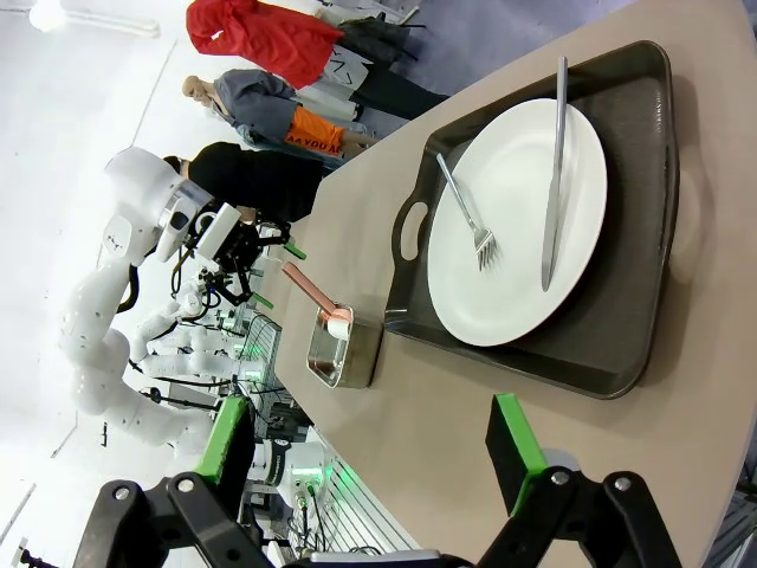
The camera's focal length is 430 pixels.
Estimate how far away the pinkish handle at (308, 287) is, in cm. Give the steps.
Actual span ~ 10.7 cm
Edges: (284, 264), (333, 311)
Span in pixels = sqrt((333 - 284)**2 + (311 - 264)**2) = 68 px
Depth = focal length * actual span / span in pixels = 430 * 10.7 / 68 = 67.7 cm
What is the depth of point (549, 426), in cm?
32.7
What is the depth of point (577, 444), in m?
0.296
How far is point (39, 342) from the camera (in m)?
3.630
